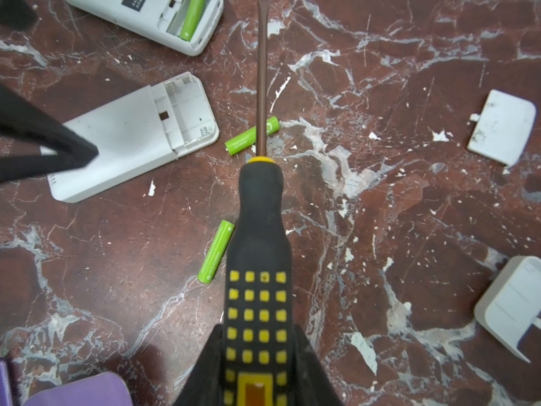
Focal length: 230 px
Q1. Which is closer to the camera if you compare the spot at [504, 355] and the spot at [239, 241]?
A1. the spot at [239, 241]

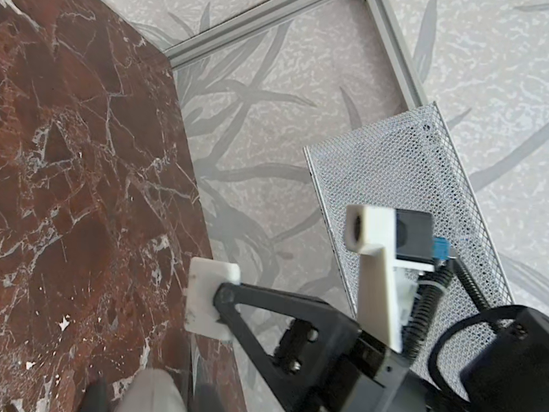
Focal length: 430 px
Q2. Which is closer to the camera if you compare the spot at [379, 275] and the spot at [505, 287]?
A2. the spot at [379, 275]

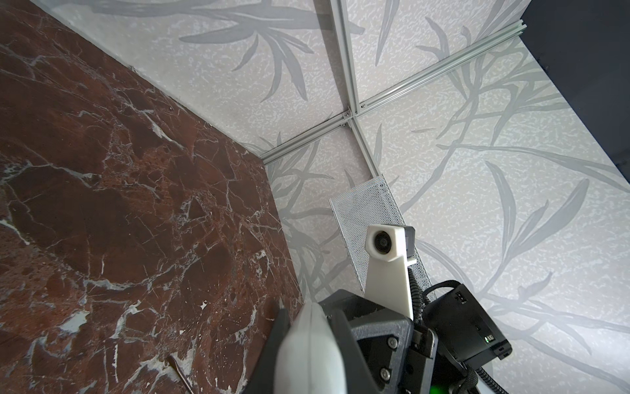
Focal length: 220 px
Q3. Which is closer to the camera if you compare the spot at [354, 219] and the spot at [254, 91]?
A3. the spot at [254, 91]

